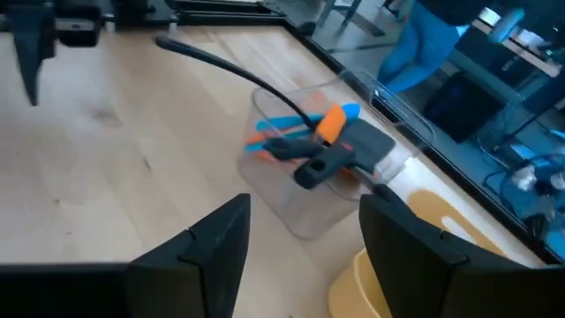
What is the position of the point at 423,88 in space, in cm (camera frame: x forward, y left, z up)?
(278.0, -138.2, 66.8)

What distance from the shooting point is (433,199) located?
36.9 centimetres

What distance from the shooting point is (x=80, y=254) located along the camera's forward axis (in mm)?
245

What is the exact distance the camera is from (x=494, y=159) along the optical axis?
8.252 ft

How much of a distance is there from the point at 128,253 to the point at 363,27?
413.5cm

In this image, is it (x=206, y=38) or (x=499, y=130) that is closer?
(x=206, y=38)

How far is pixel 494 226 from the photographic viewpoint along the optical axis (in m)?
0.52

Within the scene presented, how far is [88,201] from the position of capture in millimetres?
276

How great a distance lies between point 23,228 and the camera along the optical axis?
9.52 inches

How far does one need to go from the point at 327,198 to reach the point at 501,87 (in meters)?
2.60

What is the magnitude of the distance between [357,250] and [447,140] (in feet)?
8.28

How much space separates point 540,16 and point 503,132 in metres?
0.94

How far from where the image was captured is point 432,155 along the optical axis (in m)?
0.59

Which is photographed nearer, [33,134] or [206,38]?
[33,134]

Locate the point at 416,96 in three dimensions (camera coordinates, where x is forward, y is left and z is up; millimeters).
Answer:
(2802, -1322, 595)

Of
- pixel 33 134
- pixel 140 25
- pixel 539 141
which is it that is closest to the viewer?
pixel 33 134

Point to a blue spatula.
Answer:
(274, 125)

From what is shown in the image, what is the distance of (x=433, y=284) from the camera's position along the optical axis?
64mm

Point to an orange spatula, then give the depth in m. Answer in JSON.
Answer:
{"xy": [331, 122], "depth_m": 0.411}
